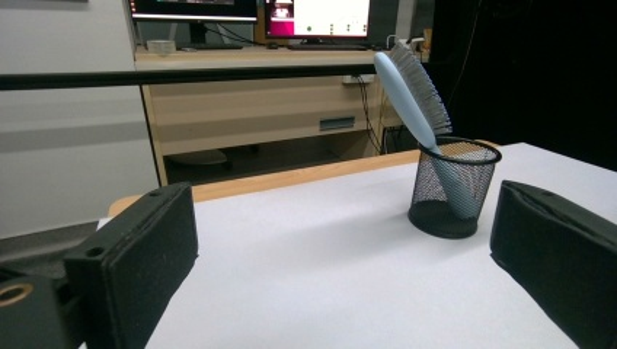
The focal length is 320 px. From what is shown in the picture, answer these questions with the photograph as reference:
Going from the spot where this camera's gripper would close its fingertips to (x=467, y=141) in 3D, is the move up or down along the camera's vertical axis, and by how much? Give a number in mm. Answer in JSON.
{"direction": "up", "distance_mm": 46}

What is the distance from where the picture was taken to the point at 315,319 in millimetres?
256

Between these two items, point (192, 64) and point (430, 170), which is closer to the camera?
point (430, 170)

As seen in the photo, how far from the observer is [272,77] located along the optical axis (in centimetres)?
112.3

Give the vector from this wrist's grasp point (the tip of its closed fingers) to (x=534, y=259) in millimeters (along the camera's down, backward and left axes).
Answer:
(14, 36, -45)

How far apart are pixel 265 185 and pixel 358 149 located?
1.520 m

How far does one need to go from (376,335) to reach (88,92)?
1327mm

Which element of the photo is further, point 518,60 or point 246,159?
point 246,159

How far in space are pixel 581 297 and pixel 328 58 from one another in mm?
1520

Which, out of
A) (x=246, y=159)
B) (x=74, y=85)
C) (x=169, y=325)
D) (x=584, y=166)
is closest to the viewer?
(x=169, y=325)

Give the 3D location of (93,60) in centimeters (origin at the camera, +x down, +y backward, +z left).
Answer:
(-40.8, -112.3, 76.9)

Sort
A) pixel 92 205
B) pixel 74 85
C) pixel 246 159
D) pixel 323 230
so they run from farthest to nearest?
pixel 246 159
pixel 92 205
pixel 74 85
pixel 323 230

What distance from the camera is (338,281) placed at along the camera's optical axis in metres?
0.296

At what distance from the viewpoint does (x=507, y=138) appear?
1505mm

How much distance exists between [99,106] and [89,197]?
383mm

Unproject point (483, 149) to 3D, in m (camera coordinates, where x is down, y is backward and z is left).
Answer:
(-0.029, -0.371, -0.208)

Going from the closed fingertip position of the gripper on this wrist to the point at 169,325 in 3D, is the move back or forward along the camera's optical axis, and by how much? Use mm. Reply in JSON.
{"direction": "forward", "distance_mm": 133}

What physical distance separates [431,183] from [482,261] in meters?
0.095

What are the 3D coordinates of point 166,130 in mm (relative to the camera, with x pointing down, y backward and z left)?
(-188, -1355, 609)

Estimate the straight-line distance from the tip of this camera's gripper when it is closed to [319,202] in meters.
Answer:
0.323

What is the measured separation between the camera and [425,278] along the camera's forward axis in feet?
0.993

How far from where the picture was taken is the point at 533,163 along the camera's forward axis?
1.926ft

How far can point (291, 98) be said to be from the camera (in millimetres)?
1531

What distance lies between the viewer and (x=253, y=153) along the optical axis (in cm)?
224.8

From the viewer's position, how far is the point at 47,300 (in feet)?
0.170

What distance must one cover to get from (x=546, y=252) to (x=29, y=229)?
1666 millimetres

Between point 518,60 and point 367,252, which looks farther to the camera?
point 518,60
